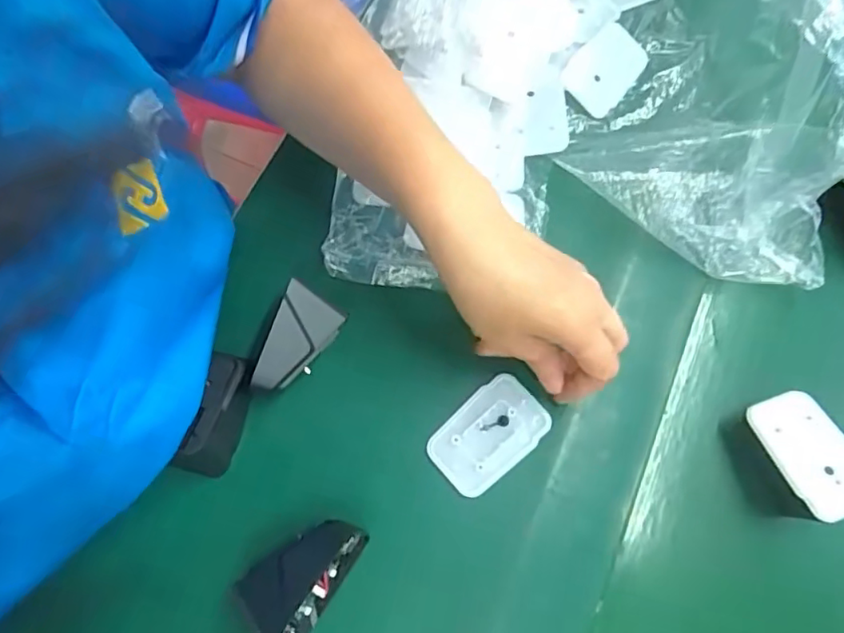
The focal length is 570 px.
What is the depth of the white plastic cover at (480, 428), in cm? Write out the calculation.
Opposite edges: (443, 475), (532, 394)
Actual size ≈ 7.0 cm
Apparent size = √((532 − 443)² + (475 − 394)²) = 120 px
Depth = focal length × actual size / apparent size = 570 × 7.0 / 120 = 33.2 cm
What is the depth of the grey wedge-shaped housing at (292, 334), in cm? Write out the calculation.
Opposite edges: (299, 281), (252, 387)
Actual size ≈ 6.7 cm
Apparent size = √((299 − 252)² + (387 − 281)²) = 116 px
Depth = focal length × actual size / apparent size = 570 × 6.7 / 116 = 32.9 cm
